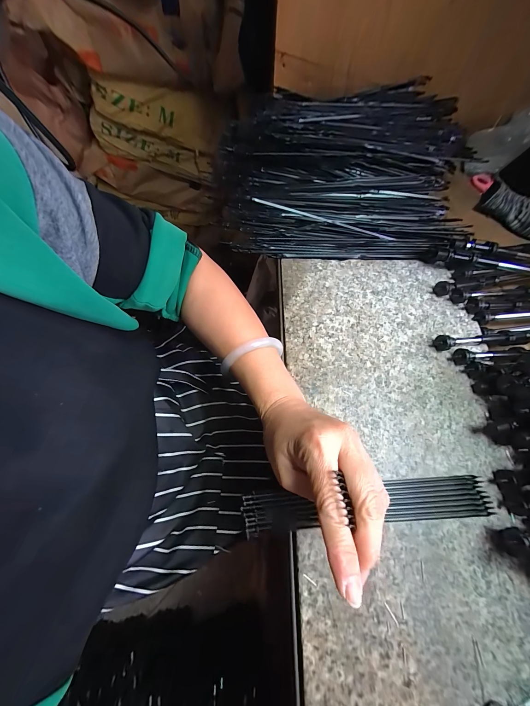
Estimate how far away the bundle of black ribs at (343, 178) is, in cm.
40.0
